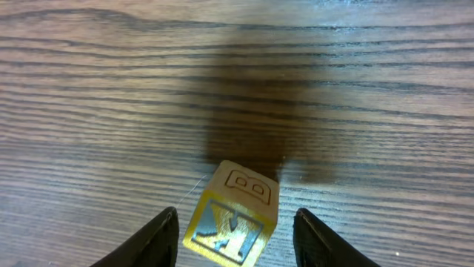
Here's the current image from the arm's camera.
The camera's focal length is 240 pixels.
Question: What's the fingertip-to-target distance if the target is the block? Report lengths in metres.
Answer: Approximately 0.006 meters

